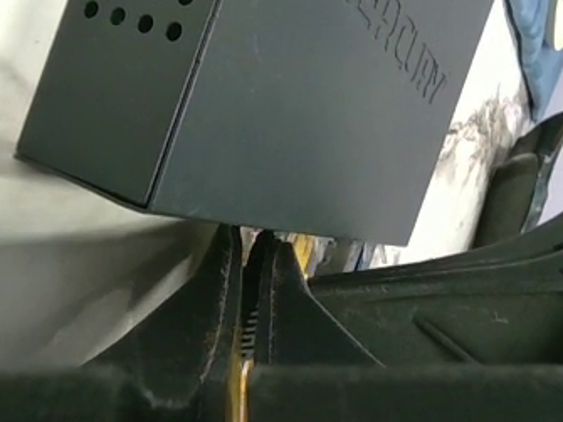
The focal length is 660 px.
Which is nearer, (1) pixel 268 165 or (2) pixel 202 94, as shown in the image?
(2) pixel 202 94

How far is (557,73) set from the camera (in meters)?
0.68

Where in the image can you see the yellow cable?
(237,409)

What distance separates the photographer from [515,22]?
424 millimetres

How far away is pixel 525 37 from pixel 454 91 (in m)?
0.25

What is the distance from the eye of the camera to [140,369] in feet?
0.26

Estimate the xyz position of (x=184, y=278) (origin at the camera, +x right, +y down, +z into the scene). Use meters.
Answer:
(-0.022, 0.015, 0.151)

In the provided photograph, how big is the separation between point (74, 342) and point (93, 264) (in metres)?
0.01

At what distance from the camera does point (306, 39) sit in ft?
0.35

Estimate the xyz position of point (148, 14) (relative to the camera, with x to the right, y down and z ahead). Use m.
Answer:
(-0.018, -0.026, 0.086)

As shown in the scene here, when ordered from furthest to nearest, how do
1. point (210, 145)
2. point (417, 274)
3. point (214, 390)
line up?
point (417, 274) → point (210, 145) → point (214, 390)

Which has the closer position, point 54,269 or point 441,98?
point 54,269

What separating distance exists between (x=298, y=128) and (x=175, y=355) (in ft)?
0.16

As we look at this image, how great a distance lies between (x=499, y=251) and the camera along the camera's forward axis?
201 mm

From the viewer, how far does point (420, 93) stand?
17.7 centimetres

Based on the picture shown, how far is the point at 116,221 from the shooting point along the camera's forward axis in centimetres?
12.2

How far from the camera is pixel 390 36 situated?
0.14 m

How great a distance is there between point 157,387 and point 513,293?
0.14m
